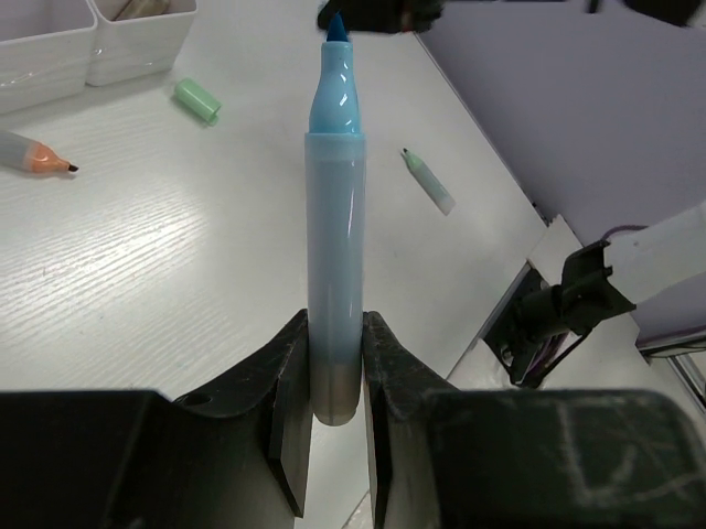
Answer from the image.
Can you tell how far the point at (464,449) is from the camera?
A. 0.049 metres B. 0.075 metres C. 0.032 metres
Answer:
C.
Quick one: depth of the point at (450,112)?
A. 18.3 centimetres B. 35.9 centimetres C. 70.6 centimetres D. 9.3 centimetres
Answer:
C.
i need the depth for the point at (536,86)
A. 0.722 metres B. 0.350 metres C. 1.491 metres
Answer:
A.
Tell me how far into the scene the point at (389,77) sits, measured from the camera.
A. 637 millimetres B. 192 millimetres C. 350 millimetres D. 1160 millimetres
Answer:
A.
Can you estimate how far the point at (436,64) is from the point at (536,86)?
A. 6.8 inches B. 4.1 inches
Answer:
A.
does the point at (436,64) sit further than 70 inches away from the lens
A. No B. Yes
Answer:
A.
